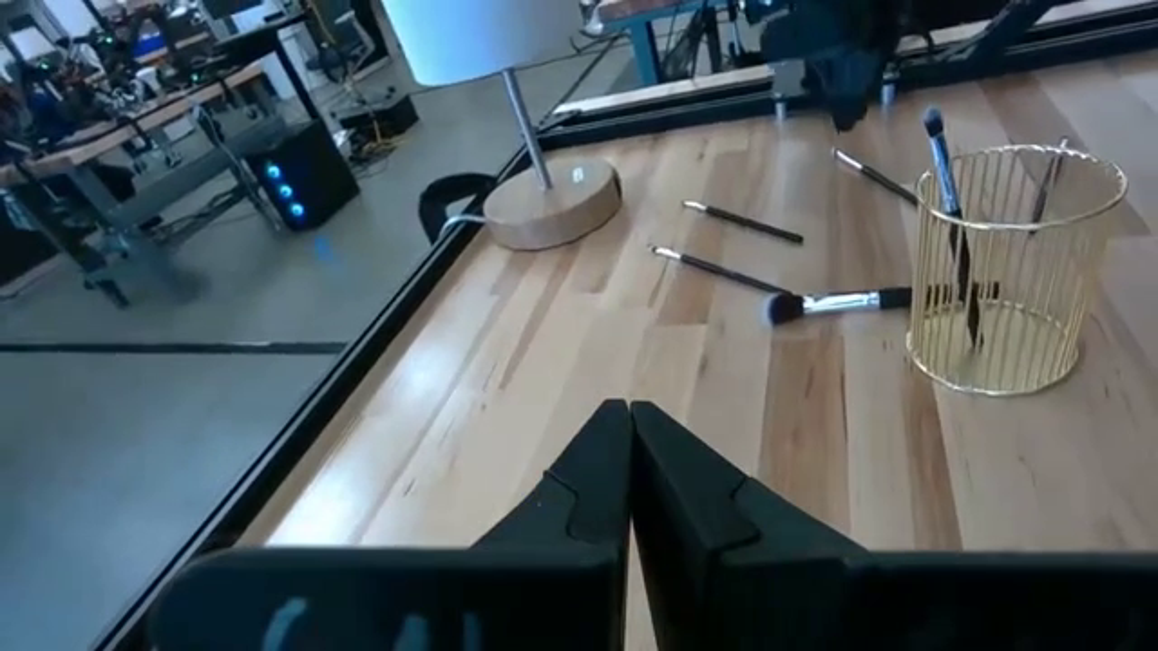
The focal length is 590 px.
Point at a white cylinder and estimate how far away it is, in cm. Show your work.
Pixel: (467, 38)
Edge pixels: (400, 42), (561, 42)
Apparent size = 561 - 400 = 161 px
Real size ~ 13.1 cm
Depth = focal length * real size / apparent size = 590 * 13.1 / 161 = 48.0 cm
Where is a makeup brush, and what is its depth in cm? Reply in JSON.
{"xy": [934, 123], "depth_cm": 28.3}
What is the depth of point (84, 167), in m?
2.719
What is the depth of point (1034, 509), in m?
0.252
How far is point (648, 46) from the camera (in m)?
1.642
